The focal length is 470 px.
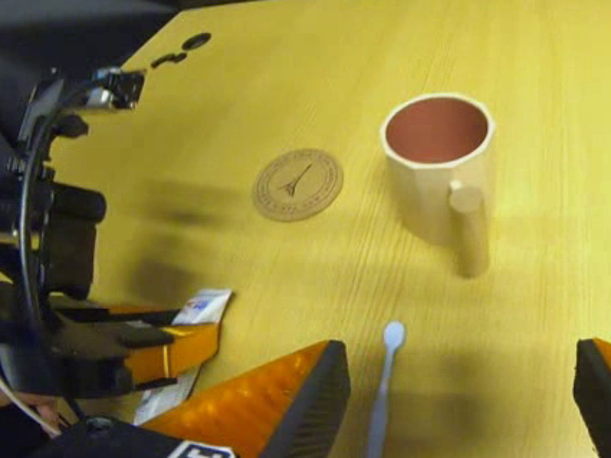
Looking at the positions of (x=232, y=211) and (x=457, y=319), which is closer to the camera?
(x=457, y=319)

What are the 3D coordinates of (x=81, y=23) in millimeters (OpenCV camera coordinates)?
(-505, -426, 792)

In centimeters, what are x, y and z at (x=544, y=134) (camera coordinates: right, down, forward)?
(21.0, -9.3, 36.3)

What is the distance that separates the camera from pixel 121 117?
24.69 inches

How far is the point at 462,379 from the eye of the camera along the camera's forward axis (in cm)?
27.2

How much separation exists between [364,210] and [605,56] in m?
0.336

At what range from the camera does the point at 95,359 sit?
22.8 cm

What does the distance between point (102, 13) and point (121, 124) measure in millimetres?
386

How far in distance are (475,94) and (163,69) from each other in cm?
50.2

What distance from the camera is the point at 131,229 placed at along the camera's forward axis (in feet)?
1.555

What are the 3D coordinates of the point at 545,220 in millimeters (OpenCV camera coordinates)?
(178, -3, 313)

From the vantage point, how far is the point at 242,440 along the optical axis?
101 mm

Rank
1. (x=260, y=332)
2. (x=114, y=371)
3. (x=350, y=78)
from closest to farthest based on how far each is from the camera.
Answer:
(x=114, y=371) → (x=260, y=332) → (x=350, y=78)

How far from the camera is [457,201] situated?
243 mm

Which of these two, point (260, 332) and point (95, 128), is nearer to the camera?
point (260, 332)

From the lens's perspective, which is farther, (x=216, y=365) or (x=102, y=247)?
(x=102, y=247)

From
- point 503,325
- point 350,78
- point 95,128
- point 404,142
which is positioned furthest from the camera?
point 95,128

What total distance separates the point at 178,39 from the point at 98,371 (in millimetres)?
695

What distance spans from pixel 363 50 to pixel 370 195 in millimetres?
264

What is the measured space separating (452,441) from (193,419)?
0.202 metres

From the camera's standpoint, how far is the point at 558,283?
28.1 cm

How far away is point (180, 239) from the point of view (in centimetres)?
44.1

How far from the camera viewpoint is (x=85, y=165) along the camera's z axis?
1.899ft
